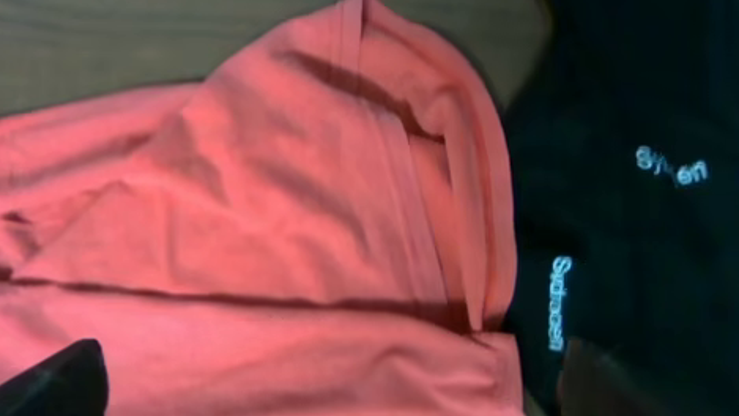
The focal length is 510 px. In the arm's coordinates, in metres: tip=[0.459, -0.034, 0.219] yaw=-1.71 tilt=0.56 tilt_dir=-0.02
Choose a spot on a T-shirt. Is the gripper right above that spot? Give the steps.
T-shirt: at (245, 224)
Spot straight below the gripper: (357, 294)
Offset right in the image ~ -0.072 m
Offset up in the image ~ 0.043 m
Image right, in the arm's axes = (cos(yaw), sin(yaw)) = (cos(-1.71), sin(-1.71)) = (-0.139, -0.990)
Image up, in the arm's axes = (-sin(yaw), cos(yaw)) = (0.990, -0.139)
Move = offset right * image right + offset up * image up = -0.072 * (-0.139, -0.990) + 0.043 * (0.990, -0.139) = (0.053, 0.065) m
New position = tip + move = (0.459, -0.034) + (0.053, 0.065) = (0.512, 0.031) m
Length of the move = sqrt(0.053**2 + 0.065**2) = 0.084 m
Lined up (within 0.02 m)? 0.084 >= 0.02, so no
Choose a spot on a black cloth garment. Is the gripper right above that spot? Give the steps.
Black cloth garment: at (672, 117)
Spot straight below the gripper: (357, 294)
Offset right in the image ~ 0.182 m
Offset up in the image ~ 0.103 m
Image right, in the arm's axes = (cos(yaw), sin(yaw)) = (cos(-1.71), sin(-1.71)) = (-0.139, -0.990)
Image up, in the arm's axes = (-sin(yaw), cos(yaw)) = (0.990, -0.139)
Move = offset right * image right + offset up * image up = 0.182 * (-0.139, -0.990) + 0.103 * (0.990, -0.139) = (0.077, -0.194) m
New position = tip + move = (0.459, -0.034) + (0.077, -0.194) = (0.536, -0.228) m
Length of the move = sqrt(0.077**2 + (-0.194)**2) = 0.209 m
Lined up (within 0.02 m)? 0.209 >= 0.02, so no
